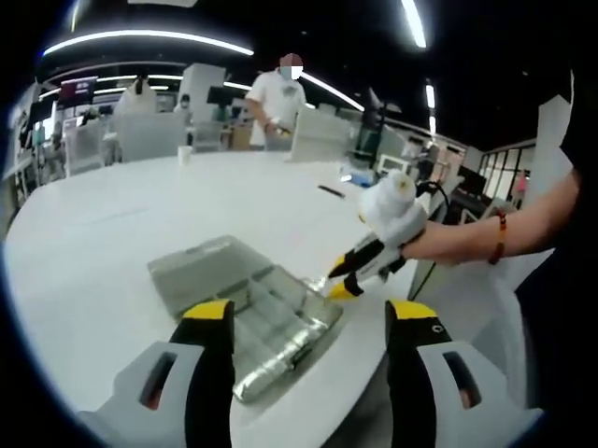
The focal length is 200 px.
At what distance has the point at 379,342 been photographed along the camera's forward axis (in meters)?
0.23

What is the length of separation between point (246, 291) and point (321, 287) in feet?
0.43

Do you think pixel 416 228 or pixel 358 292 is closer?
pixel 416 228

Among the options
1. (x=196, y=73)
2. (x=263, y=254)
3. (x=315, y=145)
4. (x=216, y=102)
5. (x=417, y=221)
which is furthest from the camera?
(x=196, y=73)

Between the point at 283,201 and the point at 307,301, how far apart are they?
0.40 metres

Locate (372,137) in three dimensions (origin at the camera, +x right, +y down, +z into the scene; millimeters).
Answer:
(679, -837, 1890)

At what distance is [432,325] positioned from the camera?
7.2 cm

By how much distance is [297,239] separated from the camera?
1.428 feet

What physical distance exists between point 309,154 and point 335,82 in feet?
14.32

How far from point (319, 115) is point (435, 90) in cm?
381.6

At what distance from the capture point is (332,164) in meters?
1.46

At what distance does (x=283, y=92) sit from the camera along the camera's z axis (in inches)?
54.63

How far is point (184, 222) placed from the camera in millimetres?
385

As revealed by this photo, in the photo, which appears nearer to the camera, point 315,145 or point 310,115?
point 310,115

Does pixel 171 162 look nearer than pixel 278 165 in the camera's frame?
Yes

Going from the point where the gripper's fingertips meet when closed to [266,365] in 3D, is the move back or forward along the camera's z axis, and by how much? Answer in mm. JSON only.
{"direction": "forward", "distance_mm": 52}

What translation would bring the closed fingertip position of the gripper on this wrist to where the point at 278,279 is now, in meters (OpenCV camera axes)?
(-0.038, 0.038, 0.149)

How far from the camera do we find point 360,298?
12.13 inches

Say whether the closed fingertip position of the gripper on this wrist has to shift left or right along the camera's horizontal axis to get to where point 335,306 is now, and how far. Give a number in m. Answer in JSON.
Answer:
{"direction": "right", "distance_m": 0.037}

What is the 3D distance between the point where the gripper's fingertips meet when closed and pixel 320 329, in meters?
0.10

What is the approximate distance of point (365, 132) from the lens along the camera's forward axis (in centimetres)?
191.0

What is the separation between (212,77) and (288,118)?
423.0 cm

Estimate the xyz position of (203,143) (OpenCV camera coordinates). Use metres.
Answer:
(-1.514, -1.080, 2.462)

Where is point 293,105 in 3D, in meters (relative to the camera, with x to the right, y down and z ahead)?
(-0.113, -0.939, 1.469)

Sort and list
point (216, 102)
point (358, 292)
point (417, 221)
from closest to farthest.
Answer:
point (417, 221) → point (358, 292) → point (216, 102)

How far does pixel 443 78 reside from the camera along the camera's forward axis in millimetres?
2416

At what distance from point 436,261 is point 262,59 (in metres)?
5.28
